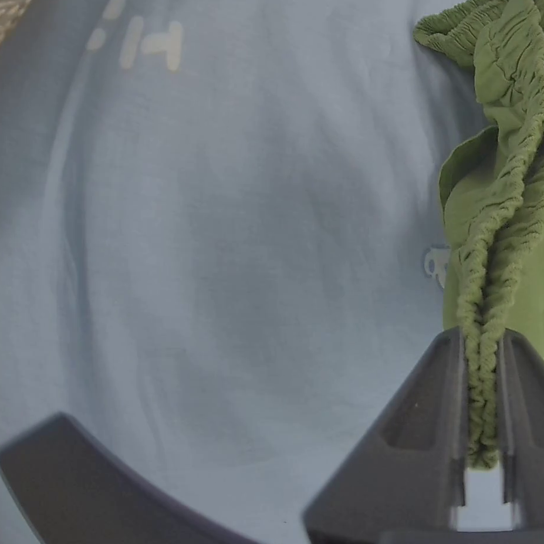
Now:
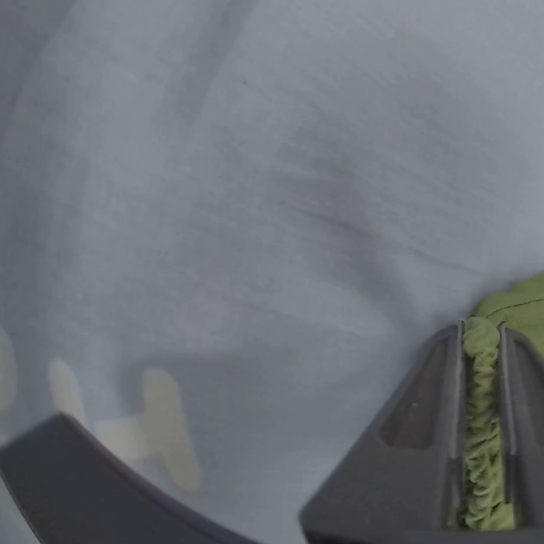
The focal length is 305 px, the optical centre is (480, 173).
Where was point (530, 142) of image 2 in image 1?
out of view
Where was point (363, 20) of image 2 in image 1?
out of view
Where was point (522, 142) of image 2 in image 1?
out of view
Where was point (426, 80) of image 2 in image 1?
out of view
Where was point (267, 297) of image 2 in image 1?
[219, 12]
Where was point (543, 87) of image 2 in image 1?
out of view
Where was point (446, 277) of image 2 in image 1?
[292, 25]
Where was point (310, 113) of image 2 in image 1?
out of view
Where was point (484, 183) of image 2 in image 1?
out of view
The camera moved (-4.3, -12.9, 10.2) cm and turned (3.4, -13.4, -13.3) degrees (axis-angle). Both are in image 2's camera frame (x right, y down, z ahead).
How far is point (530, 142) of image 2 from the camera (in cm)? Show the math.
In image 1: out of view, so can't triangulate
Estimated depth ~ 11.7 cm
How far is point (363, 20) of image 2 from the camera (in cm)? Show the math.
In image 1: out of view, so can't triangulate
Estimated depth ~ 7.2 cm
